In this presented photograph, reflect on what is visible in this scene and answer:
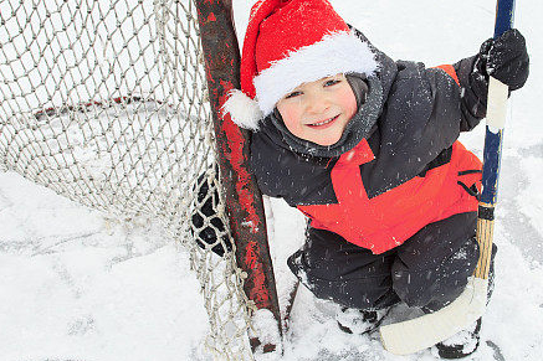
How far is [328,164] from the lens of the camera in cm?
134

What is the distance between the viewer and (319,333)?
1675 millimetres

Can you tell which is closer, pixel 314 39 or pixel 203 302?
pixel 314 39

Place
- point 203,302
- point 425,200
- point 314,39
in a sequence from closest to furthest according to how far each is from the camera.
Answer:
point 314,39 → point 425,200 → point 203,302

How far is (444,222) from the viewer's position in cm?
150

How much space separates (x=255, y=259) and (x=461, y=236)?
463 mm

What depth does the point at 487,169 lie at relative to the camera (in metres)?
1.39

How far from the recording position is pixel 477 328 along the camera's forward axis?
156 cm

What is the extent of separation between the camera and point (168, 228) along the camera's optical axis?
1.75 metres

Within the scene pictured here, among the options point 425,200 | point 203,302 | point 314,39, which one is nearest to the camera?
point 314,39

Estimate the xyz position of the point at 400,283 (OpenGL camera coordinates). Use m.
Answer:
(0.30, -0.24, -1.53)

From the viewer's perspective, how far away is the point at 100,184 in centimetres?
187

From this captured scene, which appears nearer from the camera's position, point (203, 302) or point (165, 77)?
point (165, 77)

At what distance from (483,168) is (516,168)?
27.1 inches

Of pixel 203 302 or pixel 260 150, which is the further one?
pixel 203 302

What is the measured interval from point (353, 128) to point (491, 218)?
0.42 m

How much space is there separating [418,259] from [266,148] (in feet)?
1.49

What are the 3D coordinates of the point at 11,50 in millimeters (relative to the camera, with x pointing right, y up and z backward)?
(-1099, 557, -2936)

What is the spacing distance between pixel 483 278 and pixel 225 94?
74 cm

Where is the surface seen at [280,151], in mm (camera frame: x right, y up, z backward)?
(18, 56, -1314)

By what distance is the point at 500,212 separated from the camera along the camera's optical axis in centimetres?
189

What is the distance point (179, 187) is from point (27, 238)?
2.40ft

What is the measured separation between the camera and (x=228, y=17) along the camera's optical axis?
1127 millimetres
